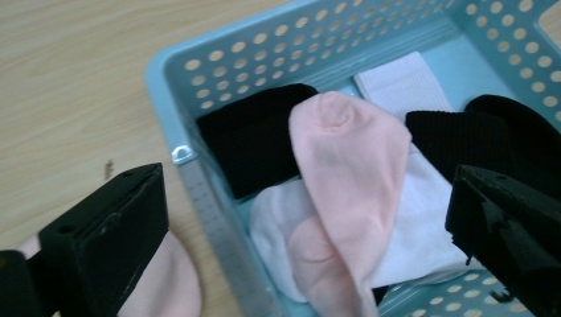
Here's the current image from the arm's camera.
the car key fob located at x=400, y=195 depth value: No car key fob in this image.
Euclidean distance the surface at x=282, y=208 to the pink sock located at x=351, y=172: 5.6 centimeters.
